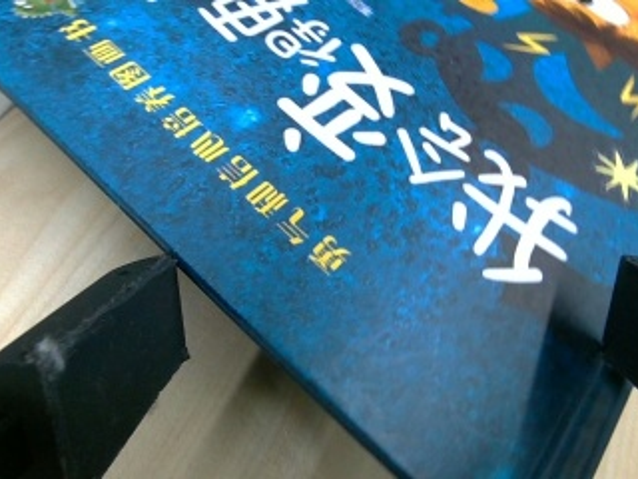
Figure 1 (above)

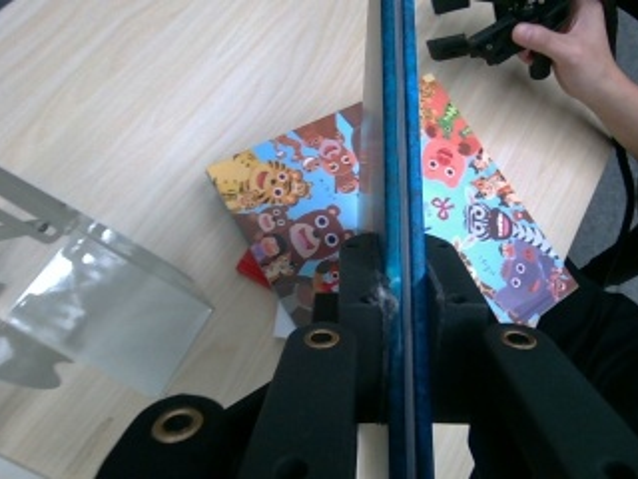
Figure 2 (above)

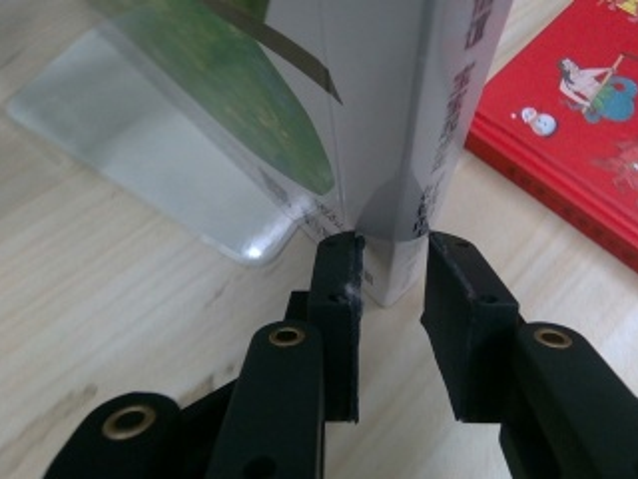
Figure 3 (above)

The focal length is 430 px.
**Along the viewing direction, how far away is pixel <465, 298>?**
Roughly 7.6cm.

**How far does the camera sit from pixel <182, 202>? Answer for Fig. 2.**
Roughly 40.7cm.

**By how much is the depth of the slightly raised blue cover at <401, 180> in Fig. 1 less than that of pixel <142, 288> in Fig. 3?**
4.7cm.

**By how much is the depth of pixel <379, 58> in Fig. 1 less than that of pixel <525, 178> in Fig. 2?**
33.0cm.

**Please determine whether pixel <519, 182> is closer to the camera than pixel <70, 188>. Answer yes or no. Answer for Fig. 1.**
Yes.

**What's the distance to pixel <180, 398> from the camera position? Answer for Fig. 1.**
Roughly 12.0cm.

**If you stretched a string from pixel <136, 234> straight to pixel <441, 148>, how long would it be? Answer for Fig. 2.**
Roughly 29.8cm.

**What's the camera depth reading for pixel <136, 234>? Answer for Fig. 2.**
Roughly 39.4cm.

